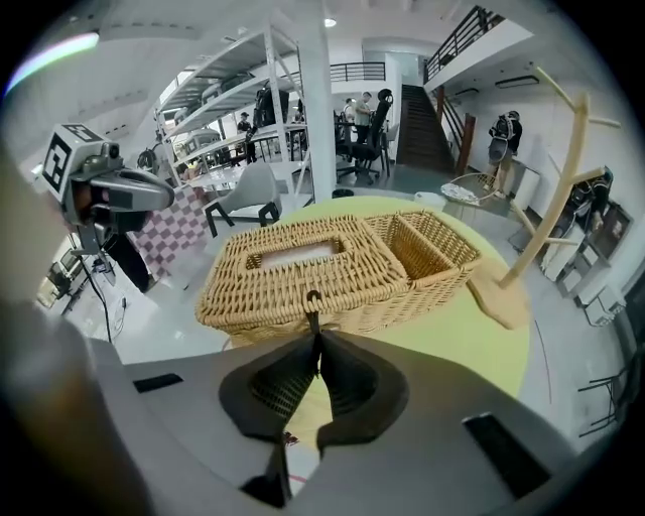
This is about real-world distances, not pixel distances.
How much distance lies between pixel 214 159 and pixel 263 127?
2420 millimetres

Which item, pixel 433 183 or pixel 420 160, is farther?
pixel 420 160

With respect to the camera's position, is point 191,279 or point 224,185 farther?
point 224,185

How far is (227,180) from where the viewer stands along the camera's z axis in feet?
4.717

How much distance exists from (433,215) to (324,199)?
5.585 feet

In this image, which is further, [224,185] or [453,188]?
[224,185]

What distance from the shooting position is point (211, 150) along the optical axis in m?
1.259

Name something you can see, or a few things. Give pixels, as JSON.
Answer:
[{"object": "branching pole", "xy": [549, 218]}, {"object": "slotted lid", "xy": [301, 265]}]

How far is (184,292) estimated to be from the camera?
1.120m

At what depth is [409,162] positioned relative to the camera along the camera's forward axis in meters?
2.609

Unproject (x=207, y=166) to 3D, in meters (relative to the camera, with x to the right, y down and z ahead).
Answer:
(-1.932, -1.517, 2.032)

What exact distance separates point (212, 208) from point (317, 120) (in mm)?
1290

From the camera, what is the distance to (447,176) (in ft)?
6.890

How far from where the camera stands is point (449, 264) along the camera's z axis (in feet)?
0.438

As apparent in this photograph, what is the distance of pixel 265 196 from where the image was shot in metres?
0.921

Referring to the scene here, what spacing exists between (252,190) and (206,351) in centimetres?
115.2

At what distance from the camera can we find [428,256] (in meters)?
0.166

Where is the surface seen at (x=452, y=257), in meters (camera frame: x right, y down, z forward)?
(0.194, 0.003, 0.184)
